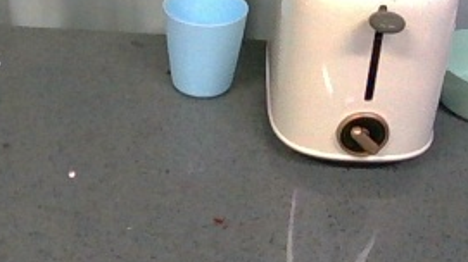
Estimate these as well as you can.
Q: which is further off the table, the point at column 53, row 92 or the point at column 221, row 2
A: point at column 221, row 2
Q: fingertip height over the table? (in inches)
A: 10.6
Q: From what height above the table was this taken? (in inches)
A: 13.4
